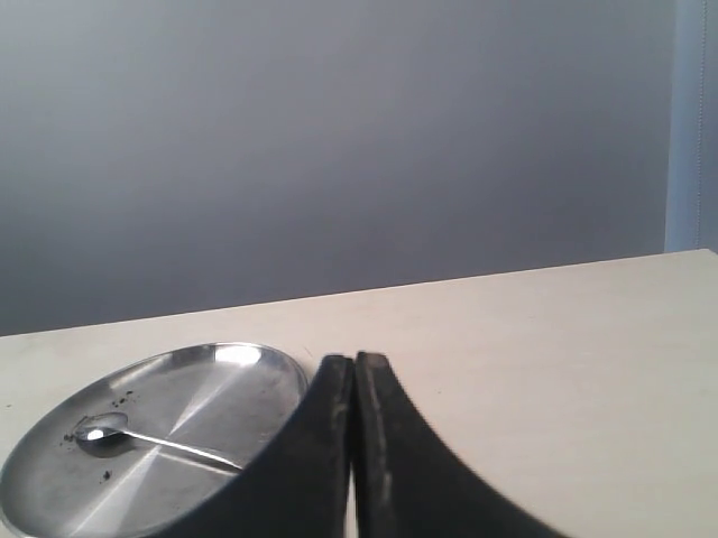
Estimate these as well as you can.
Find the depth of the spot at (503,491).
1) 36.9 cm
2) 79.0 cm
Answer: 1
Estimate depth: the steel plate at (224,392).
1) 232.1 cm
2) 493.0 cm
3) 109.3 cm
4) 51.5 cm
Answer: 4
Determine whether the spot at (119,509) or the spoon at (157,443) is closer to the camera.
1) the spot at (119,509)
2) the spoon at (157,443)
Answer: 1
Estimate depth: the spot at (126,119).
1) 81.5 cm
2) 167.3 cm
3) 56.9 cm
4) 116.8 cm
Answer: 1
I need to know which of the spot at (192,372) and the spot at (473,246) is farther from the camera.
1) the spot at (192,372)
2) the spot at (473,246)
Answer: 2
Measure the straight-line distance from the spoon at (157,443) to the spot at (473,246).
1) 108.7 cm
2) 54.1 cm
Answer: 2
